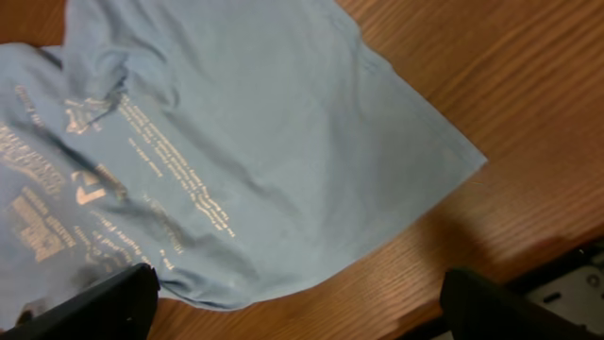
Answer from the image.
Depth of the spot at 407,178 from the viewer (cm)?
around 30.2 cm
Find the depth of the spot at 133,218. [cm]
around 37.5 cm
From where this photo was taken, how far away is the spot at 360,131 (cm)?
around 29.8 cm
